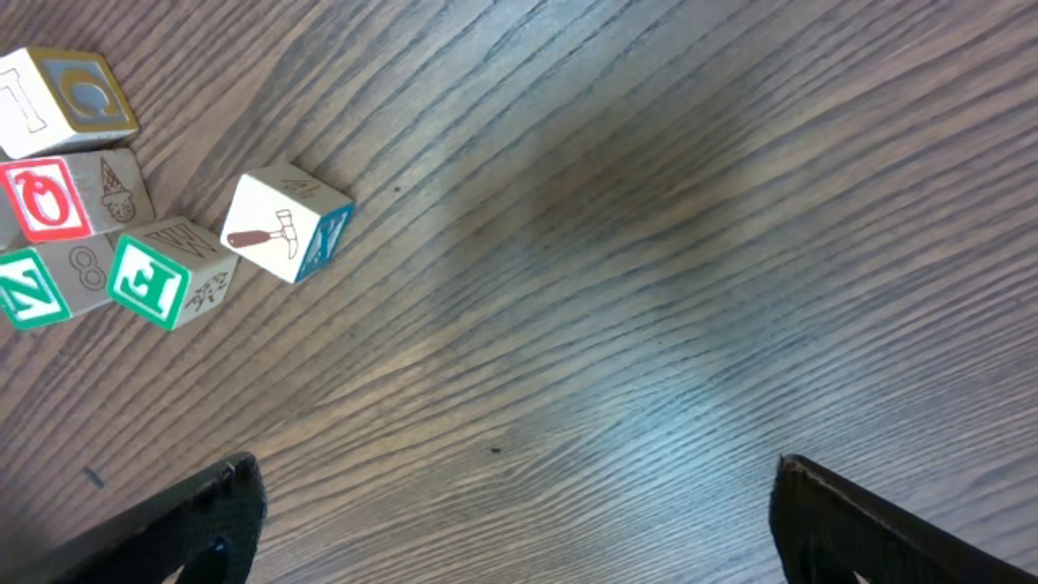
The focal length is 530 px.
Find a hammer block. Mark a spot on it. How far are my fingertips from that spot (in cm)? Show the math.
Where the fingertips would meet: pixel (513, 482), depth ≈ 9.5 cm
Hammer block: pixel (289, 213), depth ≈ 17.9 cm
Forward = object depth − fingertip depth = 17.9 − 9.5 = 8.4 cm
Right of the fingertips ≈ -7.6 cm
Down from the fingertips ≈ -6.1 cm
Total distance = √(forward² + right² + down²) = √(8.4² + (-7.6)² + (-6.1)²) = 12.9 cm
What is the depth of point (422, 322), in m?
0.220
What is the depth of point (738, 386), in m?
0.210
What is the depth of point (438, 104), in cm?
18.8
